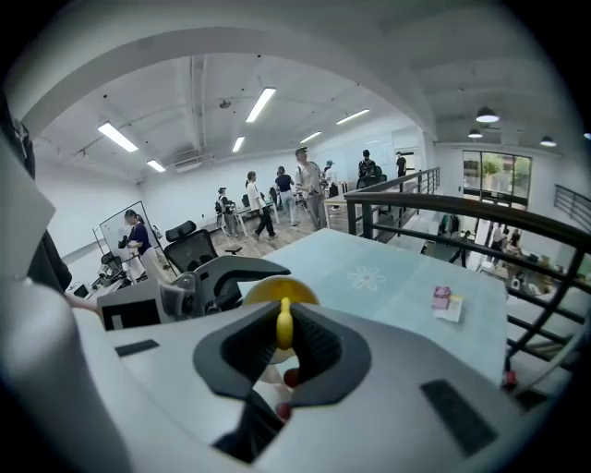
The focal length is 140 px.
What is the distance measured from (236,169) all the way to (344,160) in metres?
4.308

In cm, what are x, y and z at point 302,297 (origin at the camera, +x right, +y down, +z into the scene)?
(1.5, 6.2, 13.3)

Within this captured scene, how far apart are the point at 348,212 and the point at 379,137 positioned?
470.4 centimetres

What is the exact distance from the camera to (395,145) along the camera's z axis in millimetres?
3332

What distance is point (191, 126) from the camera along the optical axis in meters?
2.800

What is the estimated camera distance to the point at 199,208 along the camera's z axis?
4.880m

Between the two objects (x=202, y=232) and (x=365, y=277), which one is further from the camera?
(x=202, y=232)

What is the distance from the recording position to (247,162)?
5.302 m

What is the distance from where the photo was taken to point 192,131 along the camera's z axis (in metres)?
3.064

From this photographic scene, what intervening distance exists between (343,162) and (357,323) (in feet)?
19.713

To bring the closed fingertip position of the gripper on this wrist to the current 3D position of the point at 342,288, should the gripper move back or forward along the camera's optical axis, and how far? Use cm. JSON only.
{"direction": "forward", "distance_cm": 42.2}

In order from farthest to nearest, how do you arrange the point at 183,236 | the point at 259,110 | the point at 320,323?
the point at 259,110 → the point at 183,236 → the point at 320,323

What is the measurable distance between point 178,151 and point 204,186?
1.606 metres

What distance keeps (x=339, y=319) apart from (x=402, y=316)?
1.530ft

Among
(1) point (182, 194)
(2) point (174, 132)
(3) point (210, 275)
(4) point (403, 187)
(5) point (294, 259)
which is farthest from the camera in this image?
(1) point (182, 194)

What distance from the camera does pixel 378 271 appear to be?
547 mm

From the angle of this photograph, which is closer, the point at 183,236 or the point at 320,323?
the point at 320,323

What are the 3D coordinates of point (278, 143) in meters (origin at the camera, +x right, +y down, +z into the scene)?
(-0.399, -4.006, 5.467)

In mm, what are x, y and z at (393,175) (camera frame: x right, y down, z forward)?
(3476, -1943, 3732)

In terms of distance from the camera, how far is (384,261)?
1.912 ft

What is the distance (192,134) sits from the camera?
3.198 meters

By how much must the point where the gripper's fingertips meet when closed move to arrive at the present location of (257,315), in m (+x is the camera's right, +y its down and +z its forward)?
(-0.013, -0.001, -0.025)

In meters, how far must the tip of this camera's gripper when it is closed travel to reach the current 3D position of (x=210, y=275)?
0.087

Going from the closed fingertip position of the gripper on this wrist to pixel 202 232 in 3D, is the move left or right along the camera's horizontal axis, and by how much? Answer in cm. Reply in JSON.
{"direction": "left", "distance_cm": 97.5}

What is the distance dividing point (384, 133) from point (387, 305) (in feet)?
17.798

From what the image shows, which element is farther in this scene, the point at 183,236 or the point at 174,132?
the point at 174,132

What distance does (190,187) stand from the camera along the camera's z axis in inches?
181.27
